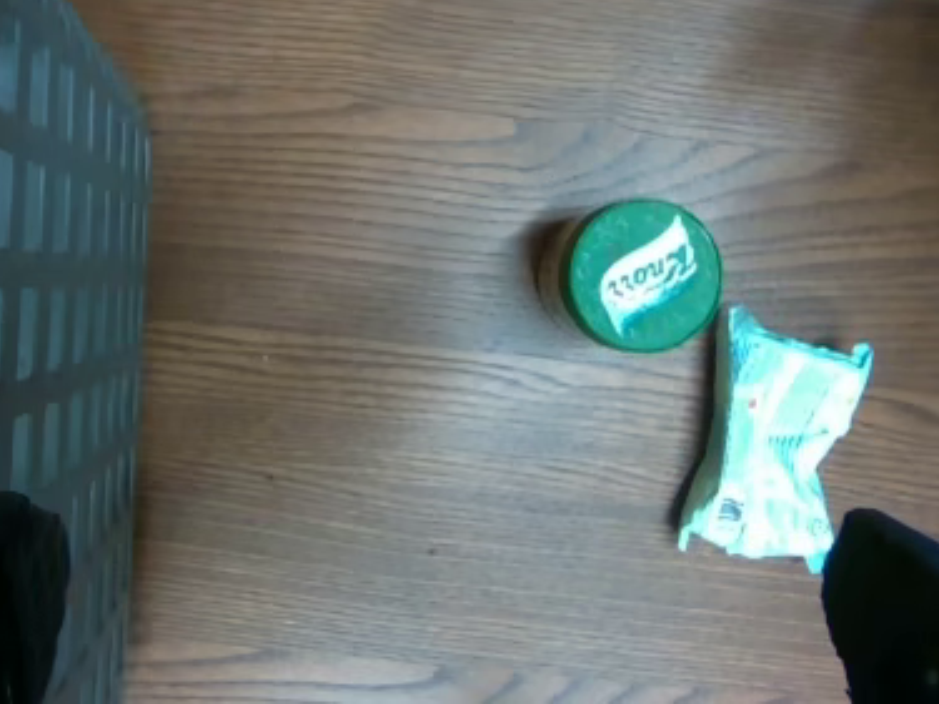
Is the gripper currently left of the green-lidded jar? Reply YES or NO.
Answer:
YES
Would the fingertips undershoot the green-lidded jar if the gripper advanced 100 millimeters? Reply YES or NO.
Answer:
YES
